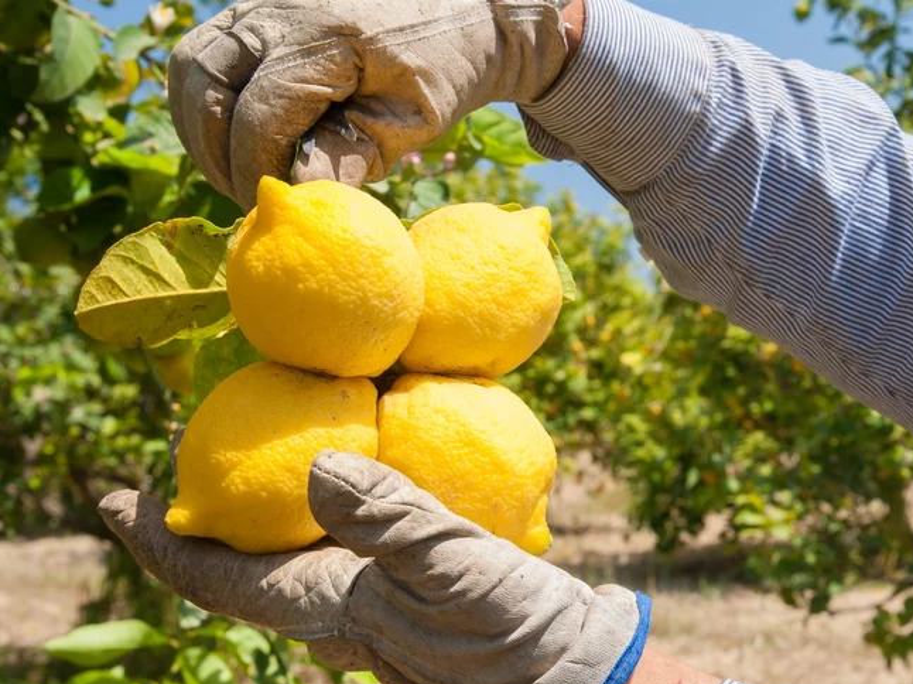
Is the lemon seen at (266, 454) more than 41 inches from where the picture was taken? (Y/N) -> N.
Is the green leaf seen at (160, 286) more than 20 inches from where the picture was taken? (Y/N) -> Y.
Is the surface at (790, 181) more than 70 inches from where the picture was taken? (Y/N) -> N.
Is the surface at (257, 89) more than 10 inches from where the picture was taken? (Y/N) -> Y.
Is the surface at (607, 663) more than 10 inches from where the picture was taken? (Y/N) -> Y.
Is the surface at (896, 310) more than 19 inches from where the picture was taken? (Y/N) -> Y.
